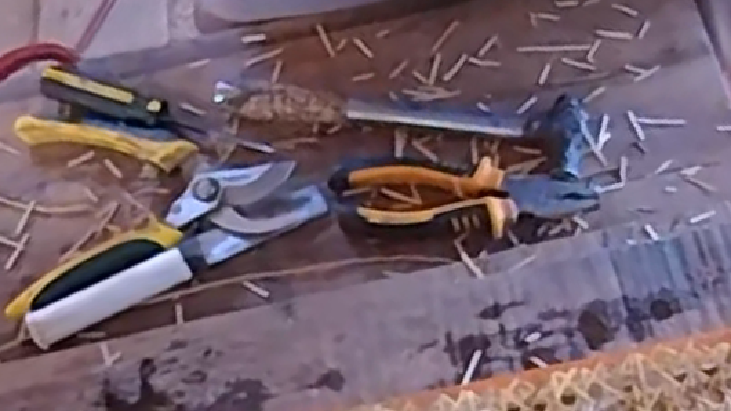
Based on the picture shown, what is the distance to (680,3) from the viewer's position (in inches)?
26.27

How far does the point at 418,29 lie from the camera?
687 millimetres

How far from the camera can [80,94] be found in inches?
26.69

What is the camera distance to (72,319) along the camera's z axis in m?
0.607

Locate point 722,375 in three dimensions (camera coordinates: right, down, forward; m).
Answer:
(0.166, 0.080, 0.457)

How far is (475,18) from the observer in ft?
2.235

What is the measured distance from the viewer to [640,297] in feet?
1.660

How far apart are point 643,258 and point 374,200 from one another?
7.33 inches

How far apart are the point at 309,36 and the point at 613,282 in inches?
11.58

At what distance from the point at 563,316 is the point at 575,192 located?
124mm

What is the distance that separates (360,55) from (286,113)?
0.233 ft

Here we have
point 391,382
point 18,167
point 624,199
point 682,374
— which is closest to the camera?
point 682,374

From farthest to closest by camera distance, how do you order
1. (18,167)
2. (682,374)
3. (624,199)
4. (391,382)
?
(18,167) → (624,199) → (391,382) → (682,374)

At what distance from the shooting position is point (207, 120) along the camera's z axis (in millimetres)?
677

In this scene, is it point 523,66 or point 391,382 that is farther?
point 523,66

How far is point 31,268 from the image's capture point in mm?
646

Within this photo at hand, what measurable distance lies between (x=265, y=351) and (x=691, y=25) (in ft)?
1.185

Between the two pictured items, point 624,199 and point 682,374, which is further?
point 624,199

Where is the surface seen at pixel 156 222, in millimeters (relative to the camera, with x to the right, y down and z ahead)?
(-128, 11, 629)

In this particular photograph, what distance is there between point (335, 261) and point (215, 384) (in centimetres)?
13.5

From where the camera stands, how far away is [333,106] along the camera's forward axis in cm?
64.6

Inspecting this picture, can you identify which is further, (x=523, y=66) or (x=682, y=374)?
(x=523, y=66)

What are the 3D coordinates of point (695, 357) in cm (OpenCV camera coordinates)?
(15.3, 7.1, 45.5)
